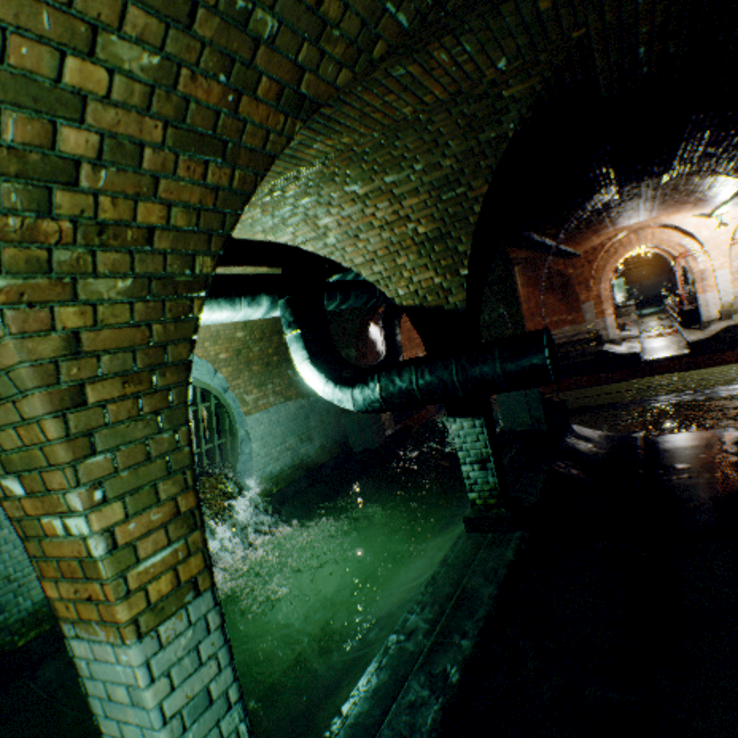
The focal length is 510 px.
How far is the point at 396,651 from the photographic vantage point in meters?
4.38

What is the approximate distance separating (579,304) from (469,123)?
2147 cm

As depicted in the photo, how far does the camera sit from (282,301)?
6.83 meters

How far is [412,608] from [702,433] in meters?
7.52

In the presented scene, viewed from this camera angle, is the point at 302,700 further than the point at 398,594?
No

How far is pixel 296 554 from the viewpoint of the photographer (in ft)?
26.6

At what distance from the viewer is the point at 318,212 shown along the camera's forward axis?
5.47m

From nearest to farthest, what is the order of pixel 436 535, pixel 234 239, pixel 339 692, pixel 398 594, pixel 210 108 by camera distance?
1. pixel 210 108
2. pixel 339 692
3. pixel 398 594
4. pixel 234 239
5. pixel 436 535

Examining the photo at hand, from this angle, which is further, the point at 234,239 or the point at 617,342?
the point at 617,342

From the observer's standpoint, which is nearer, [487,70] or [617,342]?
[487,70]

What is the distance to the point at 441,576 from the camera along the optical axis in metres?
5.54

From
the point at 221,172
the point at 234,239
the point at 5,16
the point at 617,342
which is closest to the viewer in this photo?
the point at 5,16

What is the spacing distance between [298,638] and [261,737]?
1.69m

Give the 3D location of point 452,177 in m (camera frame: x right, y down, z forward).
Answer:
(0.78, -1.82, 5.02)

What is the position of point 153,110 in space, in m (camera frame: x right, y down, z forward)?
(-0.74, -0.87, 1.75)

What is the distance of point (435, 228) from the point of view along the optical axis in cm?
555

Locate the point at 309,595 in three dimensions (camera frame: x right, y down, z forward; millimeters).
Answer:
(-837, 3141, 6842)

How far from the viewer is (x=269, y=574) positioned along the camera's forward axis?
7.54 m

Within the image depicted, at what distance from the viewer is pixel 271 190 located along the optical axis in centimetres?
501

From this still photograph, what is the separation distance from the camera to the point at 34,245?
1557 mm

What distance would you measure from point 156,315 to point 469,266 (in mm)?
4419

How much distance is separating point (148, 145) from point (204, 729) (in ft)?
7.63

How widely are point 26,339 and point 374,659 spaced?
3.98 meters
